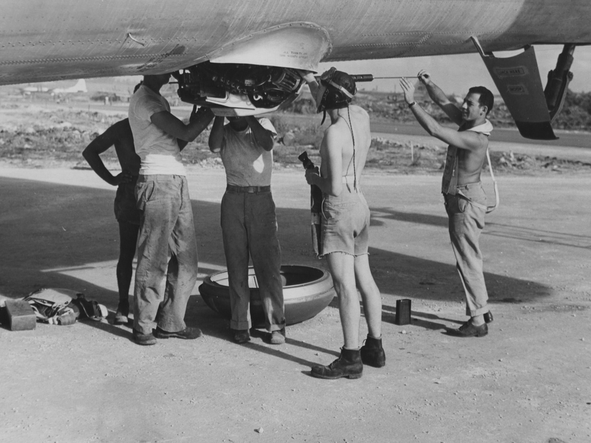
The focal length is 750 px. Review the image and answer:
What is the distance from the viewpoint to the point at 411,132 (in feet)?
123

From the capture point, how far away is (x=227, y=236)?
601 cm

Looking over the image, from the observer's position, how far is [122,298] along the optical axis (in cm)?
652

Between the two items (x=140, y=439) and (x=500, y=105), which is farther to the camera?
(x=500, y=105)

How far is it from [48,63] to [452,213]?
343 cm

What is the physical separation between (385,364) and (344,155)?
5.20 ft

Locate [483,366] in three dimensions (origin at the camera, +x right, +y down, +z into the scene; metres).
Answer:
(1.39, 1.07, 5.55)

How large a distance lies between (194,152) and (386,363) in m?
17.4

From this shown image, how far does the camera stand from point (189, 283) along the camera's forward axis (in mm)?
6107

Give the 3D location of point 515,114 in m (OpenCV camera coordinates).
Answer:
(2.11, -1.03, 7.21)

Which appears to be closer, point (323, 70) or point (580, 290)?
point (323, 70)

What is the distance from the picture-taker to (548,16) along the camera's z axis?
6.63 m

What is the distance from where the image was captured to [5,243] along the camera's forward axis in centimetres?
982

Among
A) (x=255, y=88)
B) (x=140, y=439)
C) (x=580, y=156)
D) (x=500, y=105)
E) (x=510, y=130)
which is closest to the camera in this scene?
(x=140, y=439)

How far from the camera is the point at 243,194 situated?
19.5ft

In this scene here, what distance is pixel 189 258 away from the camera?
607 centimetres

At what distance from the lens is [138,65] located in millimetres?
4830

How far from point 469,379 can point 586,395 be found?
2.53 ft

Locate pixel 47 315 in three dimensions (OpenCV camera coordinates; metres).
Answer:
(-2.12, 0.81, 6.43)

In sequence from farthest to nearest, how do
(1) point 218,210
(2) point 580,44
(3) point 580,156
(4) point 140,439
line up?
(3) point 580,156 → (1) point 218,210 → (2) point 580,44 → (4) point 140,439

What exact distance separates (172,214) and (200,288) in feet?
3.26

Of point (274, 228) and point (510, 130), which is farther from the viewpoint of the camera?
point (510, 130)

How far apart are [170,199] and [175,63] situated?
1.21 m
